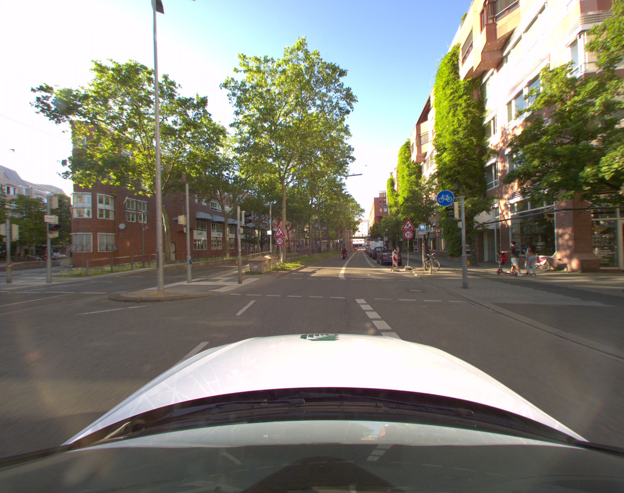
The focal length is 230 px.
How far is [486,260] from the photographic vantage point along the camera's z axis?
64.6 ft

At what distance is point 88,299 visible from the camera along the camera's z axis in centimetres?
719

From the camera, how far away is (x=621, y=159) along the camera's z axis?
7.16 meters

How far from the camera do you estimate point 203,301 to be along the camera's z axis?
6.85 meters

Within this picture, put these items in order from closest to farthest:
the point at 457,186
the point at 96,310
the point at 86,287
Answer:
the point at 96,310
the point at 86,287
the point at 457,186

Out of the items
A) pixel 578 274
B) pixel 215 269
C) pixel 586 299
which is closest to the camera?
pixel 586 299

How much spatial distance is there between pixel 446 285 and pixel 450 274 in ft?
11.7

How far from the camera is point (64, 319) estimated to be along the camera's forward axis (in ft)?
17.2

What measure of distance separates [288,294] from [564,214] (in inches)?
590

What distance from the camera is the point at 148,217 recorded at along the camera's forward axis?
35.9 meters

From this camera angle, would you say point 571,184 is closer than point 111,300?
No

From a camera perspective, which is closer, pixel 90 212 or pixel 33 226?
pixel 90 212

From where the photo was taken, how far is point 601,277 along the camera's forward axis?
10.1 metres

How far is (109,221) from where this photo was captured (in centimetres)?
3034

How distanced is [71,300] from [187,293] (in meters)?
3.63

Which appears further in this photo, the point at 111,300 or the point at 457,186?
the point at 457,186

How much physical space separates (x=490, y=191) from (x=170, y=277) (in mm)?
24209

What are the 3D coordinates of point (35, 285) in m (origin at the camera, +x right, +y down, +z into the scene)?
(-13.61, 1.92, 11.32)

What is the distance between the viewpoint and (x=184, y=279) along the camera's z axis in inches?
473

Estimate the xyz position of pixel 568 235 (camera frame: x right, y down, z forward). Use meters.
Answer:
(13.03, -0.47, 12.08)

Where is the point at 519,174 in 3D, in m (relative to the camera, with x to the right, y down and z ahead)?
(8.25, -2.81, 9.47)

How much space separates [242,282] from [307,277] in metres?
3.34

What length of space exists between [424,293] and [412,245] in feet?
116
